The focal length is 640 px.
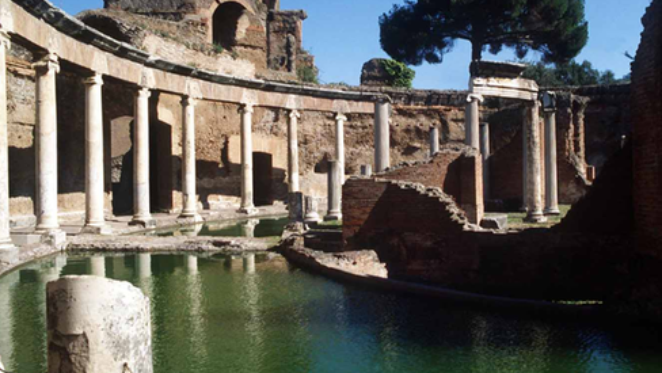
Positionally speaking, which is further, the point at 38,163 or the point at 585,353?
the point at 38,163

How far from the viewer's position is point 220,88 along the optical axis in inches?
891

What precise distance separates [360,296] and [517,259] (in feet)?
8.07

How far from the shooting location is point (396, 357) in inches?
239

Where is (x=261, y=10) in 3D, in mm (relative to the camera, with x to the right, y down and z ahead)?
(-3673, -9354, 34063)

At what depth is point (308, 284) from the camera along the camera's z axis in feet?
32.8

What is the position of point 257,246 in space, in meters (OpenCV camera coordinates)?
(-1.59, 1.29, 13.99)

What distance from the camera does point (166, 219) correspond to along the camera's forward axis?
66.3 feet

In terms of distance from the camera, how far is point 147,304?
369 cm

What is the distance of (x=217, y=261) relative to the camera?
498 inches

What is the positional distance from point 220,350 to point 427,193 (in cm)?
582

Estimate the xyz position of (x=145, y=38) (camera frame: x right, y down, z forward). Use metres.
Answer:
(-6.45, -5.18, 22.77)

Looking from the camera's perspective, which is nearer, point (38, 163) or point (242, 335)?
point (242, 335)

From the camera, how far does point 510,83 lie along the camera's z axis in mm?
19700

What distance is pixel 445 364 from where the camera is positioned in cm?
581

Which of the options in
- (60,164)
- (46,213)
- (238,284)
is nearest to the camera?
(238,284)

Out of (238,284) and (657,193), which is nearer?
(657,193)

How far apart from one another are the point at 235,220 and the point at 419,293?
13.9 meters

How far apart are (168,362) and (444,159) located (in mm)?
10365

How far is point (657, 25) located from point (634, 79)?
103 centimetres

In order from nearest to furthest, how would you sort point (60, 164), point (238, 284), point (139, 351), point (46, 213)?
point (139, 351), point (238, 284), point (46, 213), point (60, 164)

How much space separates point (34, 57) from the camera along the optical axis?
562 inches

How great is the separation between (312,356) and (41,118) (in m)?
10.4
